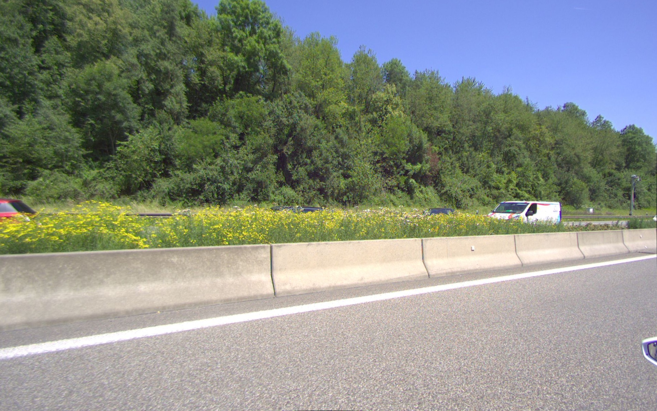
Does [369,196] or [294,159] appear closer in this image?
[294,159]

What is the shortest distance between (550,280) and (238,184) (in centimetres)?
3030

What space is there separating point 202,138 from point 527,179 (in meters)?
53.4

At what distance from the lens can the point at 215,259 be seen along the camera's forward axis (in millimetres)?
5179

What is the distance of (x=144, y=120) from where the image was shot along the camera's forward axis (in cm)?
3316

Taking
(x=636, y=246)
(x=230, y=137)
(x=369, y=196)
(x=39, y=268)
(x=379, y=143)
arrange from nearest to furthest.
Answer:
(x=39, y=268) < (x=636, y=246) < (x=230, y=137) < (x=369, y=196) < (x=379, y=143)

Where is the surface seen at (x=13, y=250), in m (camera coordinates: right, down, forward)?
(-4.42, 0.57, 4.70)

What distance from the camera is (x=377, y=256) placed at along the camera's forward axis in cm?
680

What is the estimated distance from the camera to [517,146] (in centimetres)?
6482

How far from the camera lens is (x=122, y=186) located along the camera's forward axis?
30.1 meters

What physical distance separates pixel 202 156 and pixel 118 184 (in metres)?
7.54

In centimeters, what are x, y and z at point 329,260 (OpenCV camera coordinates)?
(-3, 93, 622)

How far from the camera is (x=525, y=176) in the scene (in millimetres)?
59307

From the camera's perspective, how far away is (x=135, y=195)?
28.9m

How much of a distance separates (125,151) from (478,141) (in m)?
60.4

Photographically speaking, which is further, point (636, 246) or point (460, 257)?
point (636, 246)

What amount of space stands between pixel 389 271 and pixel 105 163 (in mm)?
31071

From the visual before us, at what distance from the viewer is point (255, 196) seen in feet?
108

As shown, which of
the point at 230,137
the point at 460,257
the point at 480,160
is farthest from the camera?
the point at 480,160

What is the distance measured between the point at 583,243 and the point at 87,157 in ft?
116

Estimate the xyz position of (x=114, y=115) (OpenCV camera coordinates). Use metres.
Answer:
(-17.75, -7.25, 27.59)

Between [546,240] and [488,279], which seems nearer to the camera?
[488,279]

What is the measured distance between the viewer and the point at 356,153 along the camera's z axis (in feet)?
131
